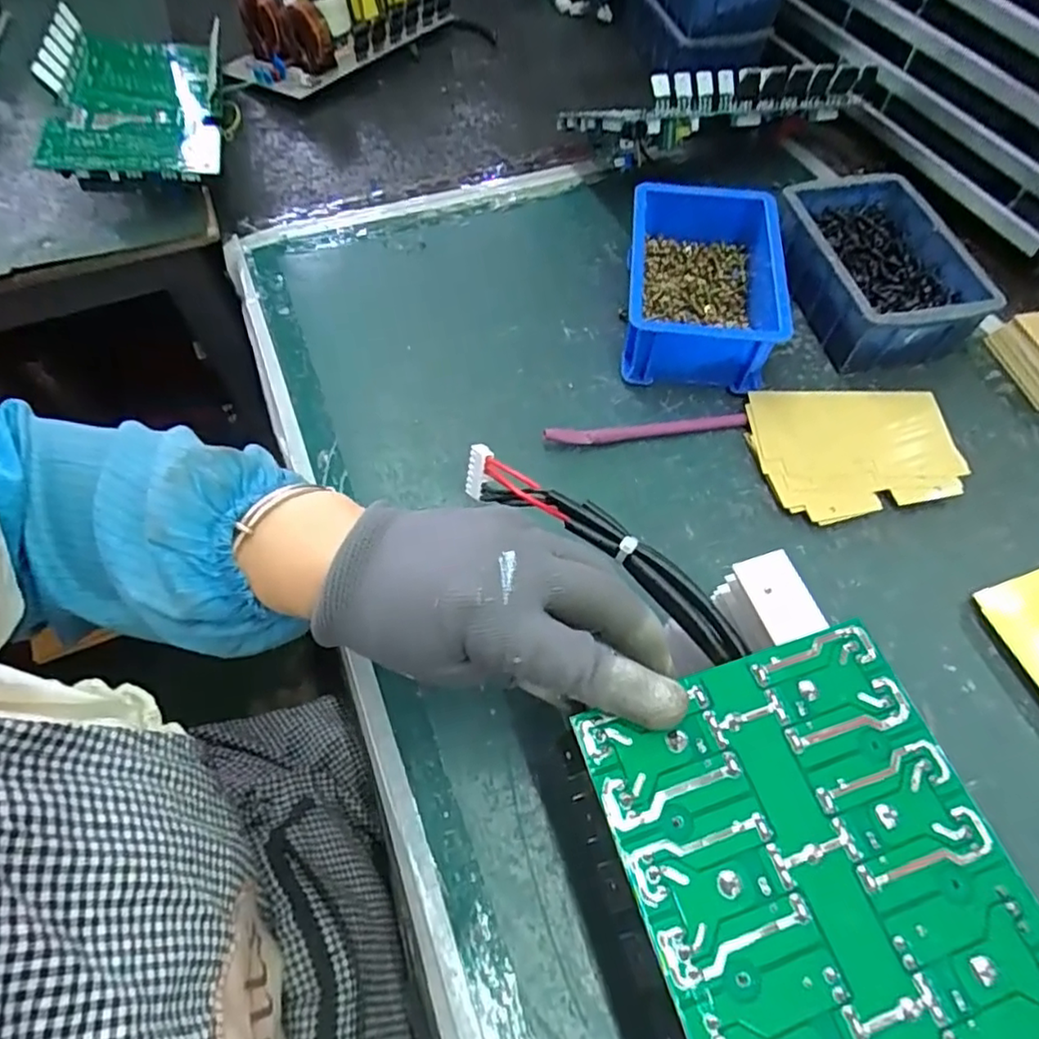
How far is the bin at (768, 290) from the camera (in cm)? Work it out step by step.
Edges: (706, 187), (706, 386)
Physical size ≈ 13.6 cm
Size in the image = 386 - 187 = 199 px
Focal length ≈ 650 px
Distance from the camera = focal length * physical size / size in the image = 650 * 13.6 / 199 = 44.4 cm
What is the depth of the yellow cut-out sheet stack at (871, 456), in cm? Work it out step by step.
Edges: (756, 457), (965, 459)
Physical size ≈ 12.8 cm
Size in the image = sqrt((965 - 756)^2 + (459 - 457)^2) = 209 px
Distance from the camera = focal length * physical size / size in the image = 650 * 12.8 / 209 = 39.8 cm
